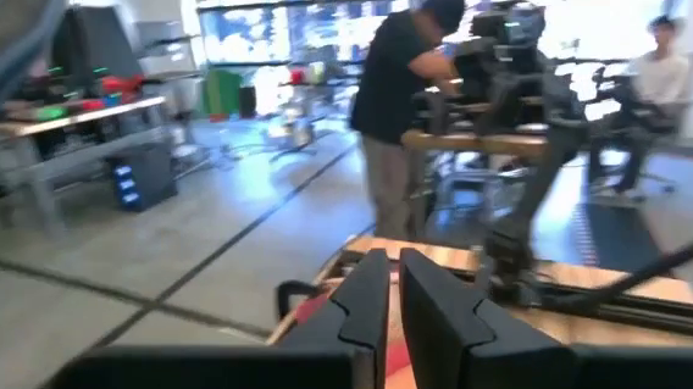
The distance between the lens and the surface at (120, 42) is 3.8 m.
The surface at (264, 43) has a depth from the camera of 5.2 m.
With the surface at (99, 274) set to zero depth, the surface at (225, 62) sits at 2.8 m.
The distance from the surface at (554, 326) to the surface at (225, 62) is 5.5 m.
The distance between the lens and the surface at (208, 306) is 2.2 m.
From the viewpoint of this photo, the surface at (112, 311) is 2.3 m away.
